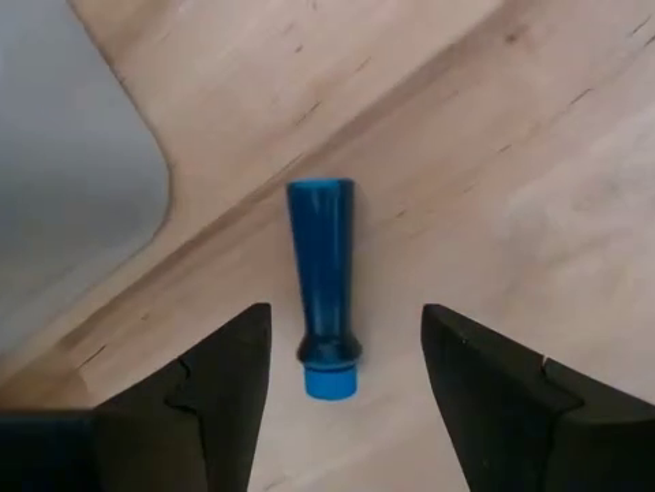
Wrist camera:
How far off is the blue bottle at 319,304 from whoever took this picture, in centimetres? The depth is 13.2 cm.
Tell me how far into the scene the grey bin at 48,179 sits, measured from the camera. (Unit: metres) Approximately 0.100 m.
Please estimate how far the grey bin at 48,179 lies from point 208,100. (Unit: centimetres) It comes to 6.2 cm.
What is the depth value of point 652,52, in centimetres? I'd estimate 12.3 cm.
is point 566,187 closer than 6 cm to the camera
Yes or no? No.
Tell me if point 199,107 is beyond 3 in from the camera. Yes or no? Yes.
